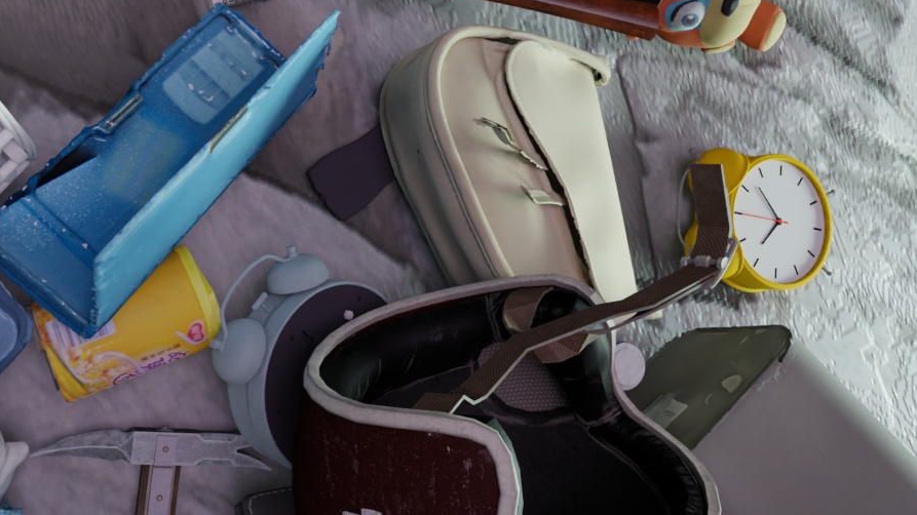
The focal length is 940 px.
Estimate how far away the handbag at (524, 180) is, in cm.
65.3
